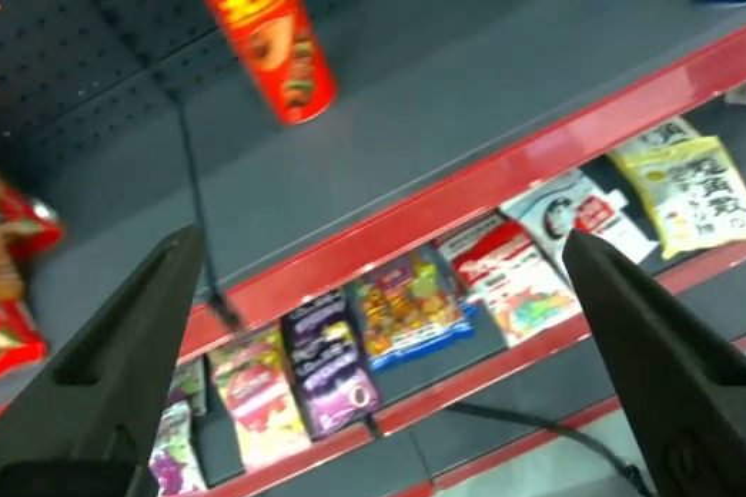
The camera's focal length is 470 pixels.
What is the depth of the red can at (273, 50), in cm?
39.8
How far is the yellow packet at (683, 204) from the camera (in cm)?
65.7
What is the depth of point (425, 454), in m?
1.027
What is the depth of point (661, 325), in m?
0.092
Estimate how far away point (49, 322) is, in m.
0.429
